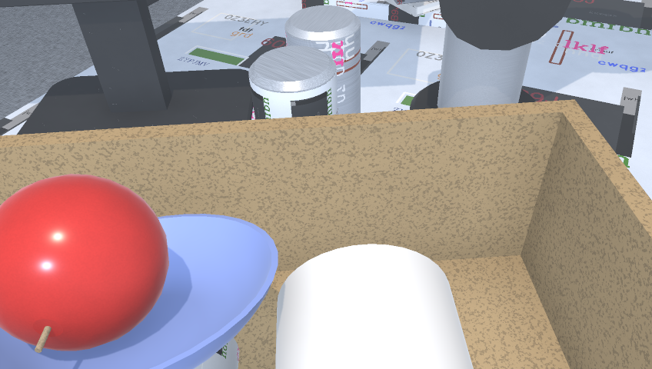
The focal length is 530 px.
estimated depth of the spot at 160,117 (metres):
0.51
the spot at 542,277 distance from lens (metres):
0.33
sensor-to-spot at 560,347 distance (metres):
0.31
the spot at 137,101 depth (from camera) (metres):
0.51
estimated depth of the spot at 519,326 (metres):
0.32
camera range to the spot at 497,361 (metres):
0.31
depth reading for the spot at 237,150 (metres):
0.30
